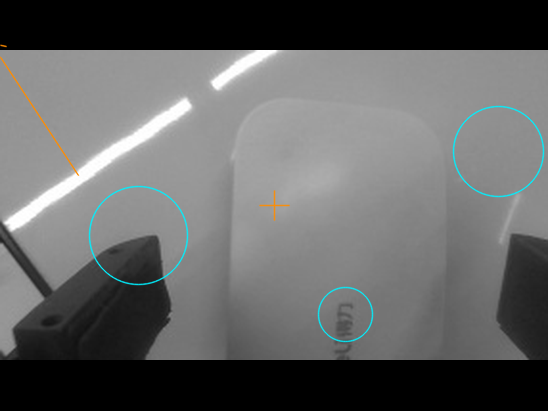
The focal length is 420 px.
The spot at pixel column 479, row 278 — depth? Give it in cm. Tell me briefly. Approximately 14.2 cm.
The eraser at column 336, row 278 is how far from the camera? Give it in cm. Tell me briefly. Approximately 11.4 cm.
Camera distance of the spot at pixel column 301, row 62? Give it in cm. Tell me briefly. 13.4 cm or so.
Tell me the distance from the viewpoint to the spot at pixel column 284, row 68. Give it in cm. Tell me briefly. 13.3 cm or so.
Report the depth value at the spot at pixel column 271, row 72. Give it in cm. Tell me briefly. Estimated at 13.3 cm.
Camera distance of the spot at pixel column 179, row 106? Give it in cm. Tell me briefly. Close to 12.9 cm.
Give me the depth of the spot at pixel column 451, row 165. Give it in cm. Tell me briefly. 13.9 cm or so.
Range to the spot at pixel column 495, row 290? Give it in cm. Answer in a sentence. The camera is 14.3 cm from the spot at pixel column 495, row 290.
